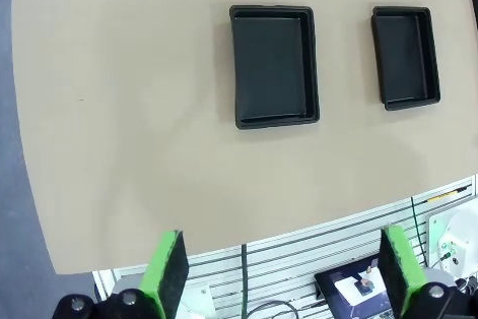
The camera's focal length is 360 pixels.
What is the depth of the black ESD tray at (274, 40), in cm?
56.9
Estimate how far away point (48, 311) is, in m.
1.218
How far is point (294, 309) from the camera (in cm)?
78.5
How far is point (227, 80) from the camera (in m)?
0.567
